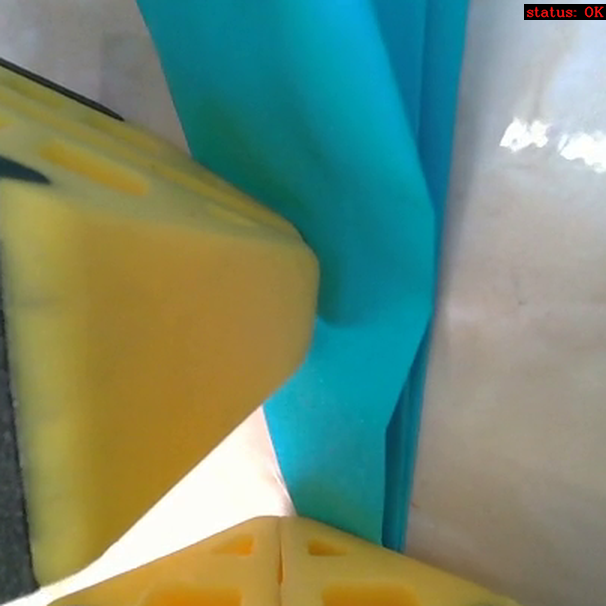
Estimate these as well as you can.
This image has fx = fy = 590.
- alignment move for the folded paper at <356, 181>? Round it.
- right by 1 centimetre, up by 6 centimetres
